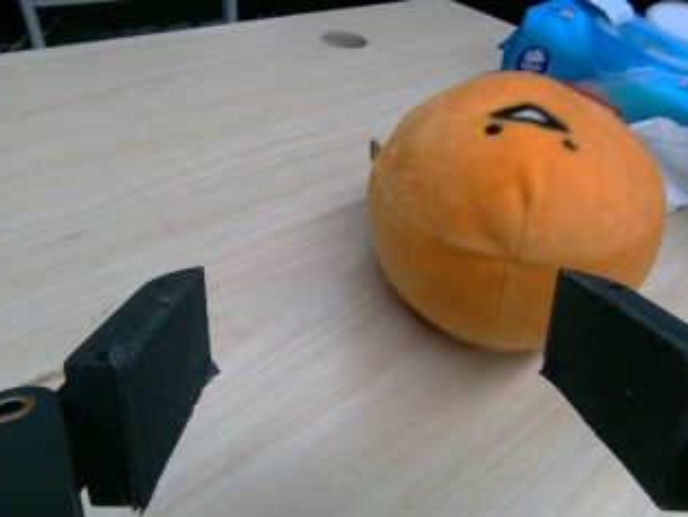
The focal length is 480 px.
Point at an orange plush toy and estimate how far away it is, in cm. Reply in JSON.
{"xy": [515, 181], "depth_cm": 15.7}
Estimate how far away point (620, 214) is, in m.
0.16
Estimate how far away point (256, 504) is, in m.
0.17
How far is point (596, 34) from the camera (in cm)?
38.8
